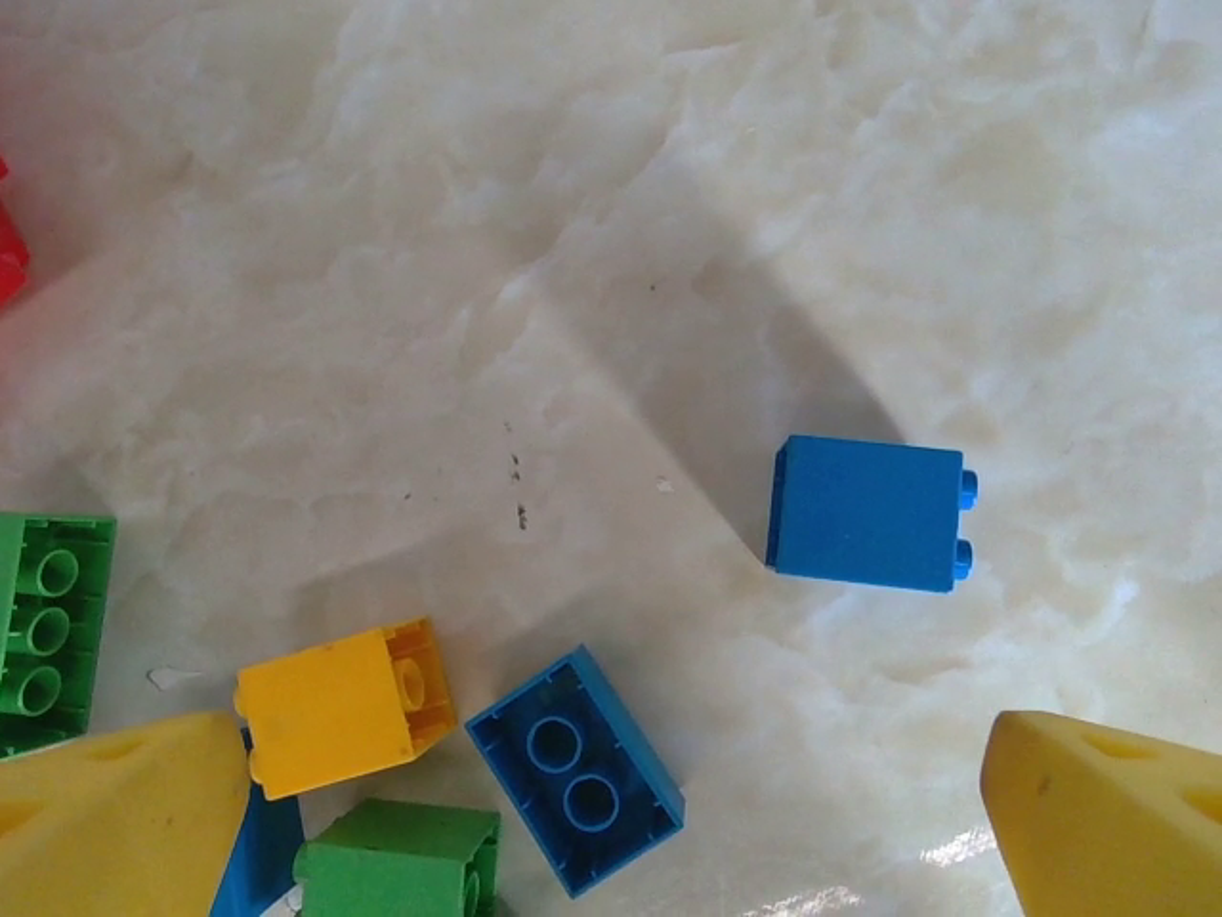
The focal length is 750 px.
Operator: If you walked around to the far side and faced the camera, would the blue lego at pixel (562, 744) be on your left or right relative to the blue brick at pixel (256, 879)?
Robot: left
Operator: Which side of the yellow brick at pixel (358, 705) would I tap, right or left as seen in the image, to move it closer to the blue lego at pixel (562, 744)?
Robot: left
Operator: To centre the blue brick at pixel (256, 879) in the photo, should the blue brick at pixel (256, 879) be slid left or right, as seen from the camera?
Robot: right
